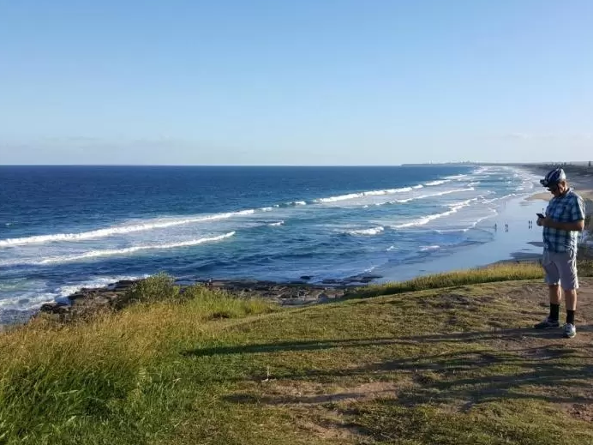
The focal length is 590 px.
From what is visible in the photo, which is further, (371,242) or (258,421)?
(371,242)

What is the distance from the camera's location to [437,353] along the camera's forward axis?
5967mm

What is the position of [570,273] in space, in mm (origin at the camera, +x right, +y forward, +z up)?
(3059, 6325, -566)

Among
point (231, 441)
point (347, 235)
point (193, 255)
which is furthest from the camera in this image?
point (347, 235)

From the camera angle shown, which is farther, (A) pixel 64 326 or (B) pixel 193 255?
(B) pixel 193 255

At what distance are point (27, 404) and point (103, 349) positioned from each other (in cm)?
92

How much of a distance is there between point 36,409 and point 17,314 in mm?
16850

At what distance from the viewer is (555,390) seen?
486cm

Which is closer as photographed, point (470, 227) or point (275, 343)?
point (275, 343)

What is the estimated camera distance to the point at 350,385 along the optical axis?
5.15 metres

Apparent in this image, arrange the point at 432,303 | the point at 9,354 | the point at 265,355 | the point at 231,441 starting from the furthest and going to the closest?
the point at 432,303
the point at 265,355
the point at 9,354
the point at 231,441

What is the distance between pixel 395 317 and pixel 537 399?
317 cm

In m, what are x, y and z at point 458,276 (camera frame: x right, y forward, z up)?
(3.45, 12.29, -1.16)

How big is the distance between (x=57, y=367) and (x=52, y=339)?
0.60 m

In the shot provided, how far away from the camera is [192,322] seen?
7.68m

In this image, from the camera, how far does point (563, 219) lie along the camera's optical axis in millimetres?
6252

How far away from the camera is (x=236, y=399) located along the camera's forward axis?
487 cm

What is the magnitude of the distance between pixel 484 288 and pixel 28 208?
60.0 m

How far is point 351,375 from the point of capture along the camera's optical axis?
540 centimetres

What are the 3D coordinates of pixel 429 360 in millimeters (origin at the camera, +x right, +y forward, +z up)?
(1328, 5747, -1375)

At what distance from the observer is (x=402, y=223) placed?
4526 centimetres

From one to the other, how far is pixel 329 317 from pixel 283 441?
410cm

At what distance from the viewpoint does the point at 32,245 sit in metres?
36.3
